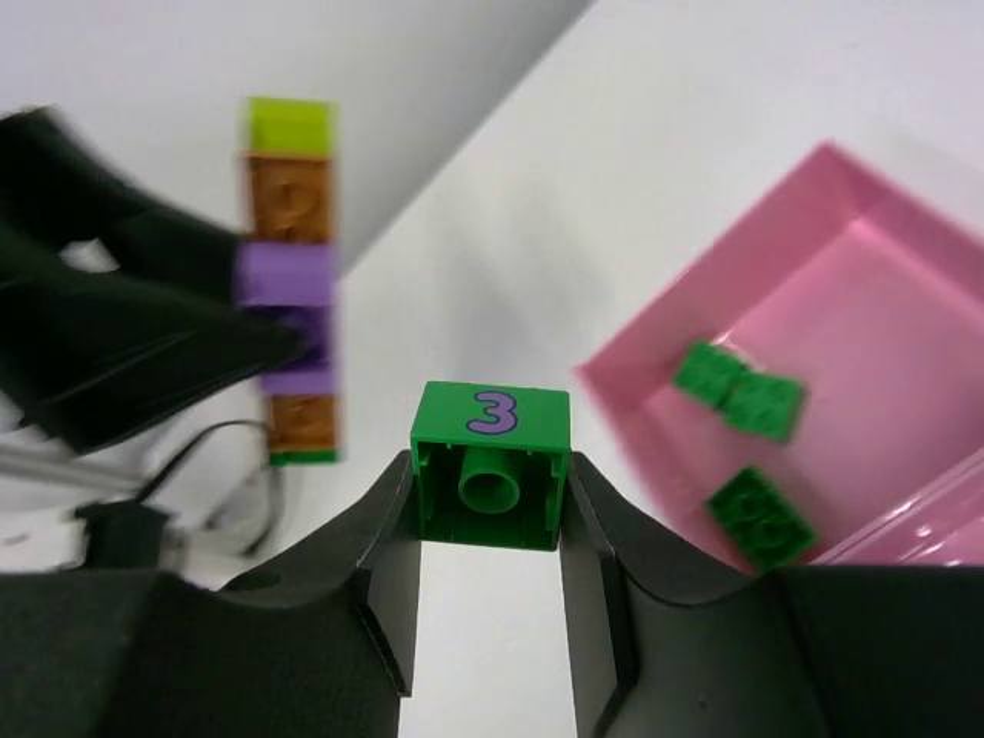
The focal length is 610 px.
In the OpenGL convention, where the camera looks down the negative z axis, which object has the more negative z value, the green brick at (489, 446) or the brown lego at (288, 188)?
the brown lego
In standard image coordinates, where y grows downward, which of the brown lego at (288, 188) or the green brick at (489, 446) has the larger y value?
the green brick
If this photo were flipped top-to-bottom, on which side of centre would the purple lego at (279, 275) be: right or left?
left
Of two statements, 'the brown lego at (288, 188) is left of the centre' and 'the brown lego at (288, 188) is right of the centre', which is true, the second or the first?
the first
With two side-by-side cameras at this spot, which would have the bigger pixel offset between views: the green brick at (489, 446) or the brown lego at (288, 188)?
the green brick
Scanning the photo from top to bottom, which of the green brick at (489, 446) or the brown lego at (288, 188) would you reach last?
the green brick
